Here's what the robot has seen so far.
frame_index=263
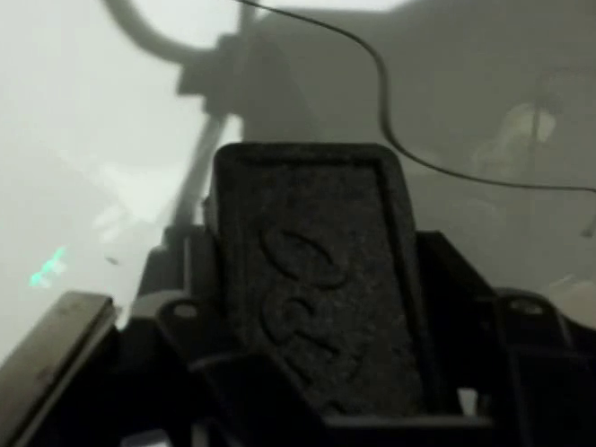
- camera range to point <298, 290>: 5.8 inches
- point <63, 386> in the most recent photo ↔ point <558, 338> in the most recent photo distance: 3.4 inches
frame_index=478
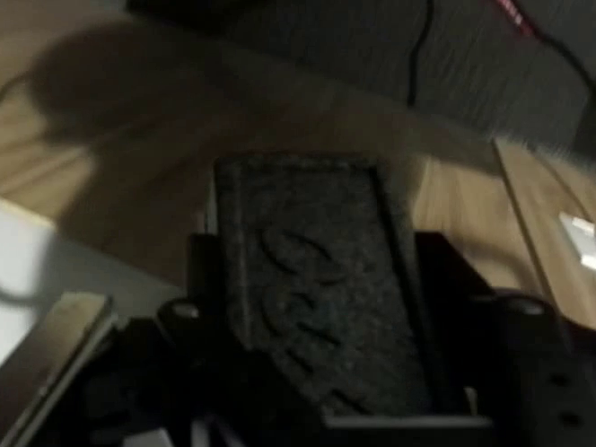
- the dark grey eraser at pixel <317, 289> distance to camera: 5.8 inches
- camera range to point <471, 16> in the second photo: 46.1 inches
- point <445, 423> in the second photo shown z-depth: 4.1 inches
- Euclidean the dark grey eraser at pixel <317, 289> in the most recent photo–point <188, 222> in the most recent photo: 15.8 inches
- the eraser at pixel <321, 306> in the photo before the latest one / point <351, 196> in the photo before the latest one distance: 1.3 inches
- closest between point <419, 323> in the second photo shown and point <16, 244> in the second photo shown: Point <419, 323> in the second photo shown
